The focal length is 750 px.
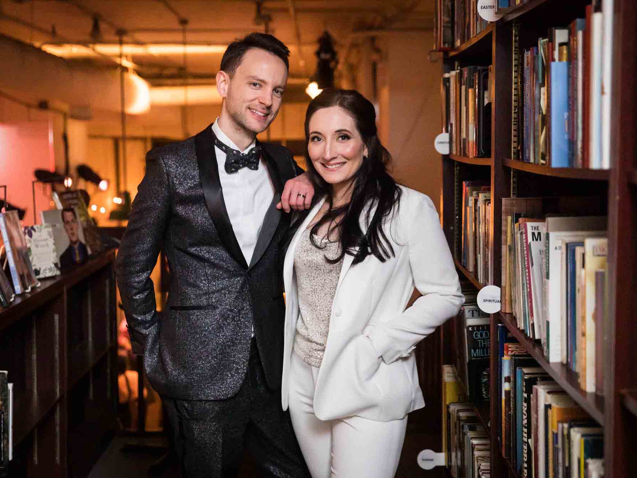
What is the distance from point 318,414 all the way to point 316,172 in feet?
2.41

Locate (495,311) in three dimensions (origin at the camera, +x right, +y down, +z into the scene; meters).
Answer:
(0.49, 0.20, 2.07)

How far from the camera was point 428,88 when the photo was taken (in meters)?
7.21

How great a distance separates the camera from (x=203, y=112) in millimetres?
6660

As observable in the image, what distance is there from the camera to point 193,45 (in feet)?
21.8

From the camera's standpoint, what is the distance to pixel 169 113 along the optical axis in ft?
21.7

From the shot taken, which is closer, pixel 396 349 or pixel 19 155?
pixel 396 349

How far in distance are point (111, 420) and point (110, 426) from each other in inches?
1.8

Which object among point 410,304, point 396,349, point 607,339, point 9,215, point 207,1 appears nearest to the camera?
point 607,339

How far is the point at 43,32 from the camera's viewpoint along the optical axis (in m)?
5.73

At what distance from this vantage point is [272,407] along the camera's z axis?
2315 mm

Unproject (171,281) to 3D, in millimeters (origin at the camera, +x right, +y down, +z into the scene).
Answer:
(-448, 129, 2293)

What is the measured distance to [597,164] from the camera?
49.9 inches

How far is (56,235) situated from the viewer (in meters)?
3.55

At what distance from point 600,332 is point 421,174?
5864 mm

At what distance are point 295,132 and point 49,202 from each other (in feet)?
8.48

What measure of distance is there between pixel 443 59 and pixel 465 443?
1511 mm

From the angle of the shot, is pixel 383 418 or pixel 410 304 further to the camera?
pixel 410 304

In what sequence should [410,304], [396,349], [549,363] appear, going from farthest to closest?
1. [410,304]
2. [396,349]
3. [549,363]

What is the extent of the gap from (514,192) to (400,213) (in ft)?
1.17

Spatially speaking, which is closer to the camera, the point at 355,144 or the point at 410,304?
the point at 355,144

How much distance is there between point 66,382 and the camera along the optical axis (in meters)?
3.32

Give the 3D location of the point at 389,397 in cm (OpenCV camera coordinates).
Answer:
(19, 43, 203)
